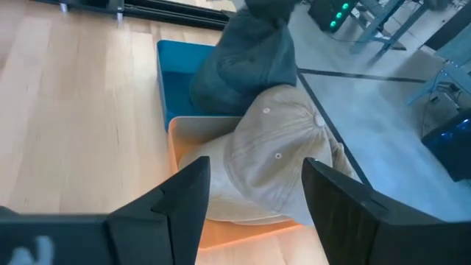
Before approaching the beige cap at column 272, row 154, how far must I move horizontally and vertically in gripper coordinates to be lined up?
3.6 cm to the right, 7.3 cm down.
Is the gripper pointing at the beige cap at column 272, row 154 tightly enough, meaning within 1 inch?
No.
